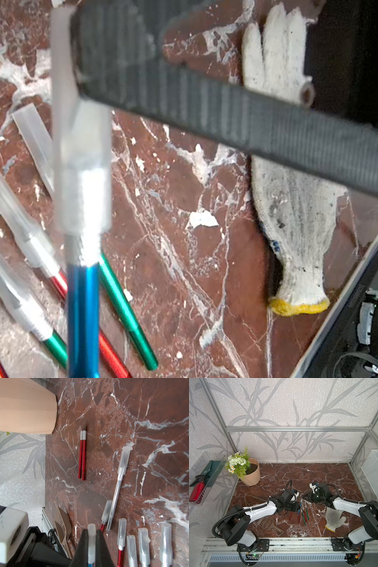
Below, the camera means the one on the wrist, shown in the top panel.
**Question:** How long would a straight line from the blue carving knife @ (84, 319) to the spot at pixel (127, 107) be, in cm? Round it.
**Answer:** 4

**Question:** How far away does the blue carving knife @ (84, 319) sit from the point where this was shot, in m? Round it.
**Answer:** 0.08

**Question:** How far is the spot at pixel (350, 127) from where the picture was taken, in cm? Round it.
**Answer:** 7

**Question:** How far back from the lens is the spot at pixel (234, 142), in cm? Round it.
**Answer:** 7

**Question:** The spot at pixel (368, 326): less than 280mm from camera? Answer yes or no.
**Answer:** No

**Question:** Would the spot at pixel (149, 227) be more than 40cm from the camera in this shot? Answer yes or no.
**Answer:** No

